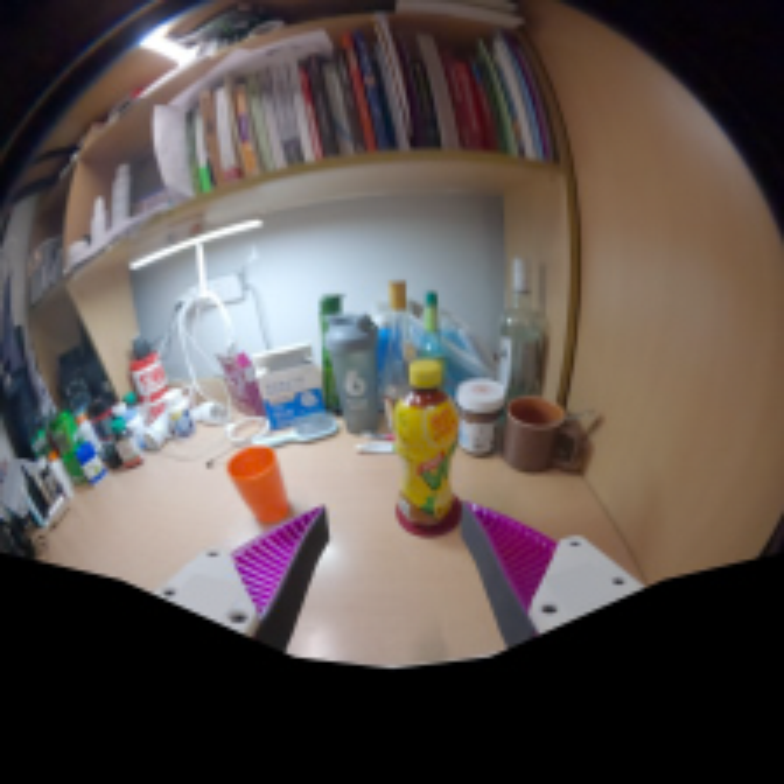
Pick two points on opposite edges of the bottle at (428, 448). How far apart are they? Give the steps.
Actual span: about 5.8 cm
Opposite edges: (397, 448), (453, 448)
Apparent span = 453 - 397 = 56 px
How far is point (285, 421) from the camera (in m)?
0.605
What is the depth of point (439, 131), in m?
0.308
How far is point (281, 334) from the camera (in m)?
0.783
